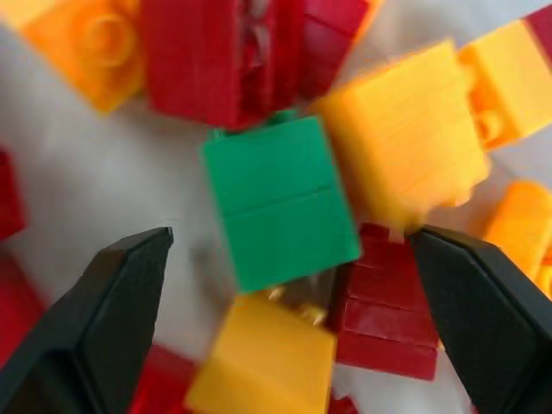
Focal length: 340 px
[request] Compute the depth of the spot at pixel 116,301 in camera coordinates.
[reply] 0.067 m.
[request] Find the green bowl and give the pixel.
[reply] I don't see any green bowl in this image.
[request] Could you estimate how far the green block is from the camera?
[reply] 0.091 m.
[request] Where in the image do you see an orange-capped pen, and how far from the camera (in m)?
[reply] No orange-capped pen in view, so I can't say.
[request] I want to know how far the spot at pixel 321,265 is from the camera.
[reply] 0.090 m.
